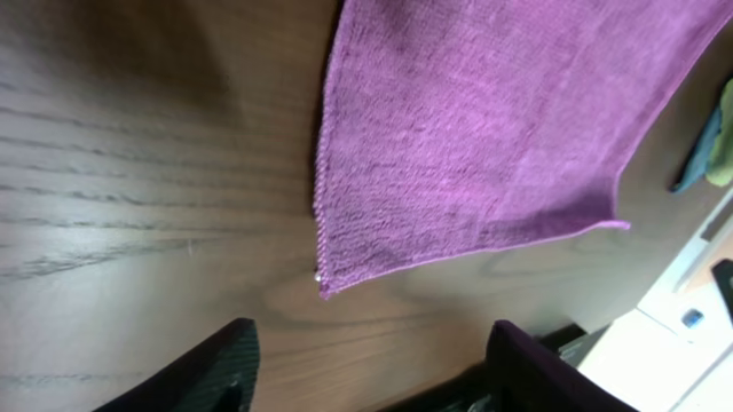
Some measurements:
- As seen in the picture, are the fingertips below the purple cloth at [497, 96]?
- Yes
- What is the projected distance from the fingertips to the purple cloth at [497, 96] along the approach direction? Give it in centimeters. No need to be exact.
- 12cm
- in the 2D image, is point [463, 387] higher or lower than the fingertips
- Lower
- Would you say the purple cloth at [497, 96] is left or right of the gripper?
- Right
